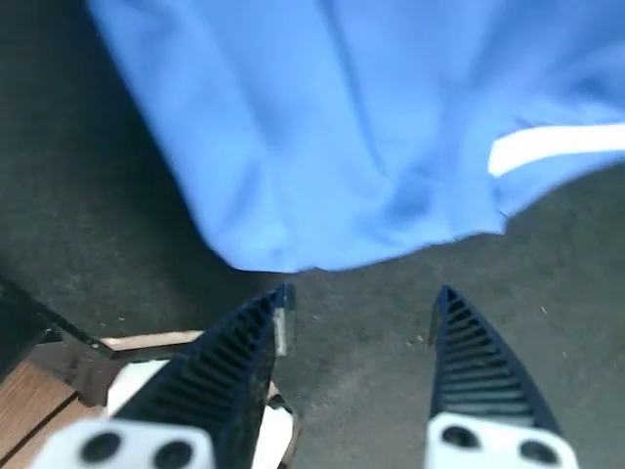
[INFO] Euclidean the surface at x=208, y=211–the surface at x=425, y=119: 0.10 metres
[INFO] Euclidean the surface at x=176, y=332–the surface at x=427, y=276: 0.13 metres
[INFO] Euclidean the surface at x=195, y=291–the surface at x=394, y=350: 0.10 metres
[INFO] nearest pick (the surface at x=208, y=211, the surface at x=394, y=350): the surface at x=208, y=211
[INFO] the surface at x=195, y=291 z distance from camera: 0.21 metres
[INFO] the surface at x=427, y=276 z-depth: 0.20 metres
